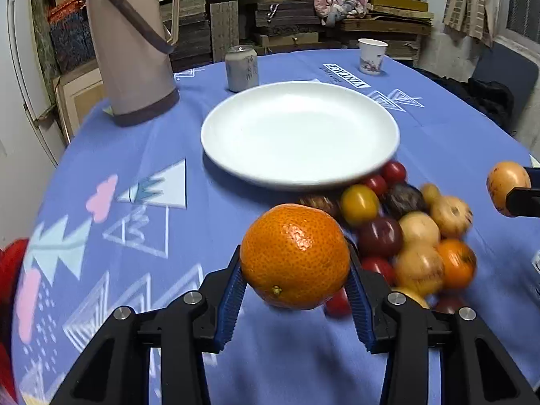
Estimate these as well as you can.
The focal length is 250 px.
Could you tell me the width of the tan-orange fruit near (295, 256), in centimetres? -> Close to 4.3 centimetres.
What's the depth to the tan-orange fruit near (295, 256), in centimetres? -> 8.6 centimetres, roughly.
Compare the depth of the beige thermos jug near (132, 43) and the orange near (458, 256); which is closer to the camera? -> The nearer one is the orange.
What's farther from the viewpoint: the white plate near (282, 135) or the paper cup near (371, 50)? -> That's the paper cup.
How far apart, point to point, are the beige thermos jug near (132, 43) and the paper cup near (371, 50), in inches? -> The distance is about 20.2 inches.
